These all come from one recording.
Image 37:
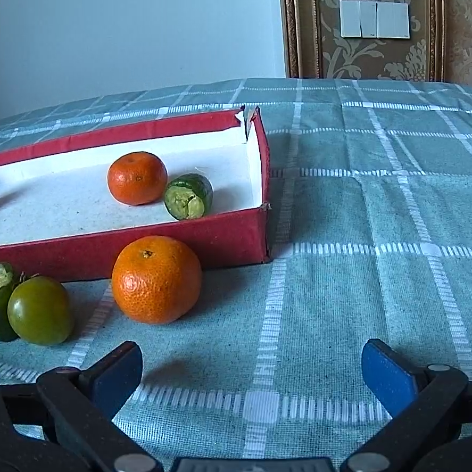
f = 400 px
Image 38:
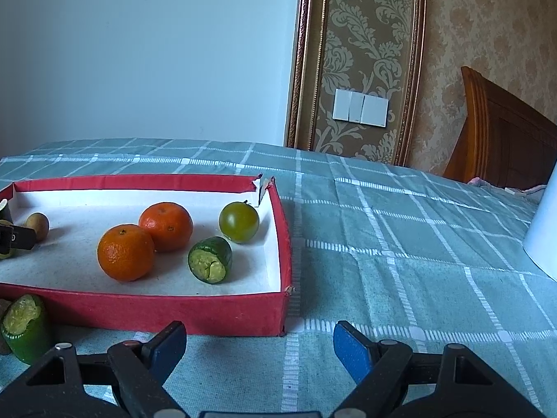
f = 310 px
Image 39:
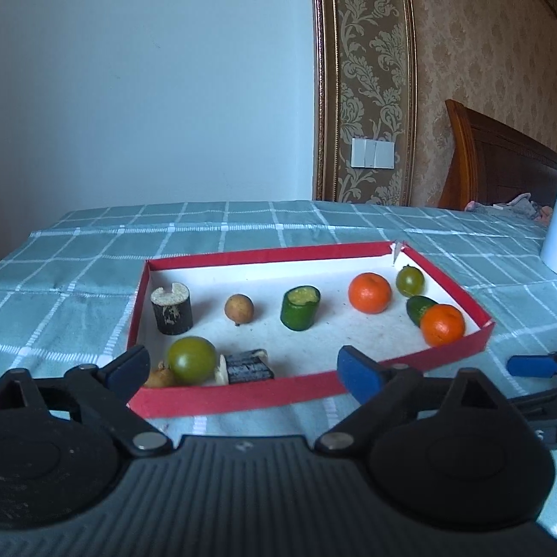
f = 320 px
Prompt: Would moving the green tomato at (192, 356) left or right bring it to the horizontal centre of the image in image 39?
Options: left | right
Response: right

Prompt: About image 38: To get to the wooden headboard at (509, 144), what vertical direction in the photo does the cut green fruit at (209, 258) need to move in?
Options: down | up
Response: up

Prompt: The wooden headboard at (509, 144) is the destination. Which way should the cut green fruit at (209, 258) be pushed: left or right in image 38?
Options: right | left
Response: right

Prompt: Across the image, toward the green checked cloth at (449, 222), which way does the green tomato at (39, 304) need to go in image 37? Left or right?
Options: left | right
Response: right

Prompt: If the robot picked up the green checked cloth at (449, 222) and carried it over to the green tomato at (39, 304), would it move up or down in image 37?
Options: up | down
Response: down

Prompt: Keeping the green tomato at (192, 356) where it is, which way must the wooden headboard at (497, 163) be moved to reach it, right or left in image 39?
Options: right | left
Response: left

